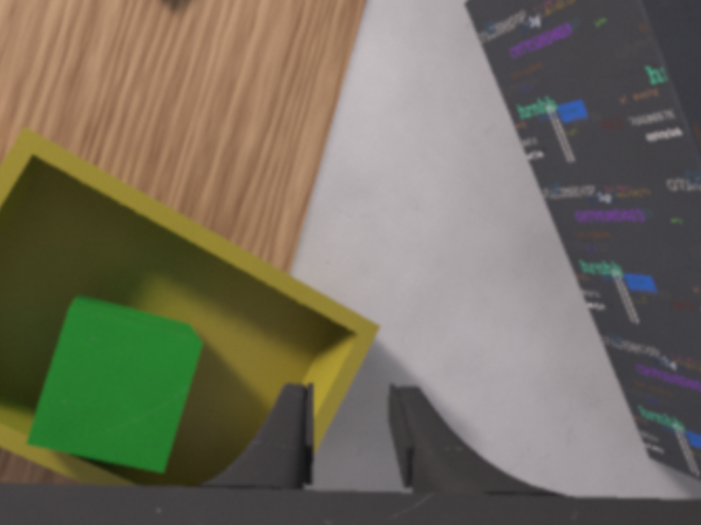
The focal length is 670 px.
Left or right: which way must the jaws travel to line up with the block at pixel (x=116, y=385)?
Left.
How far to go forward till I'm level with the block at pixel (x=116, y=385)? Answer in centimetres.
3.4 centimetres.
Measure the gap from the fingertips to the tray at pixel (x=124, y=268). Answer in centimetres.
11.2 centimetres.
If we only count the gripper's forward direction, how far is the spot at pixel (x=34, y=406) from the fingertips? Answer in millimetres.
62 millimetres.
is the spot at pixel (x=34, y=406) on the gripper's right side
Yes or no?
No.
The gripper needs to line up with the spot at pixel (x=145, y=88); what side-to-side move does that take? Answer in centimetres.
Left by 7.2 centimetres.
